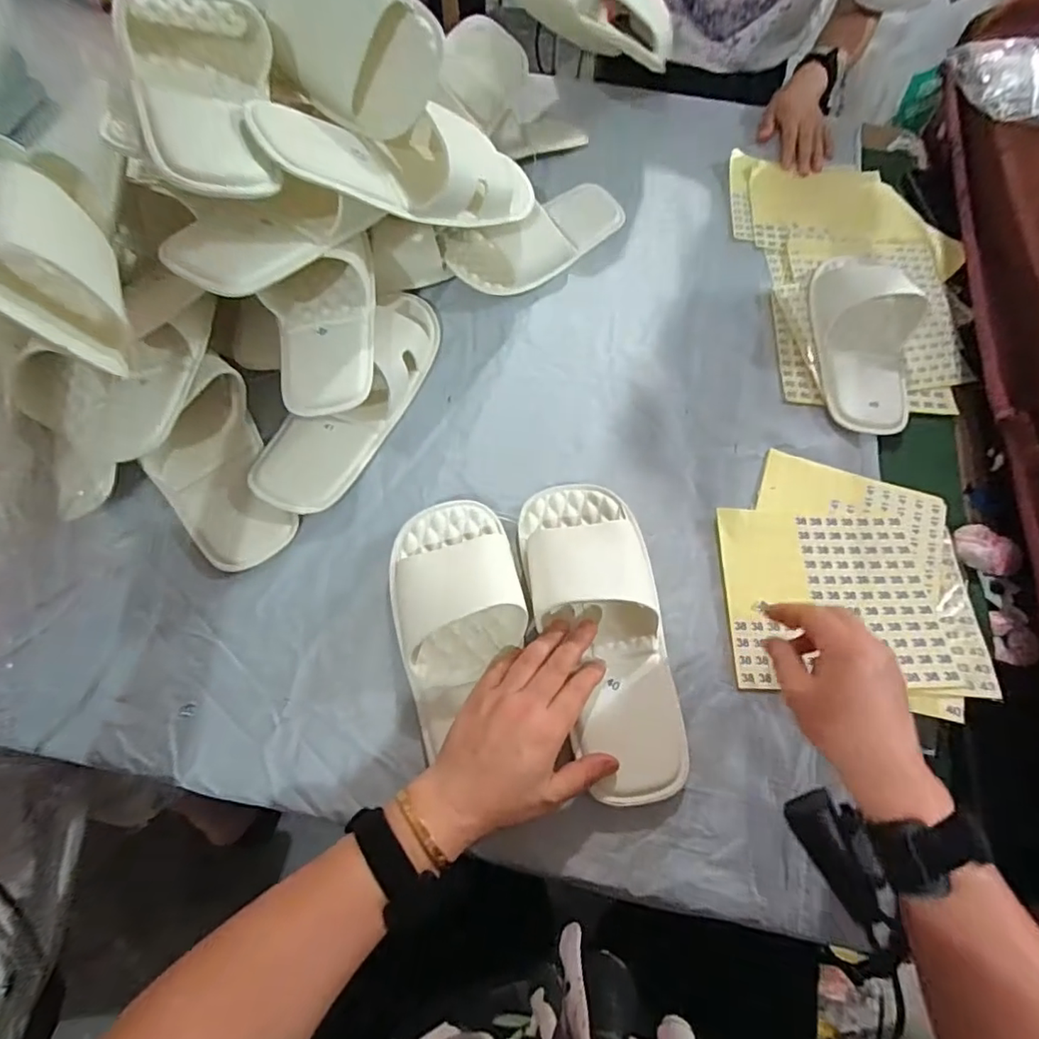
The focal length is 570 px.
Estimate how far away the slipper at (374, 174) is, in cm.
50.4
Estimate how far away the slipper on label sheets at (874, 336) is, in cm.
59.6
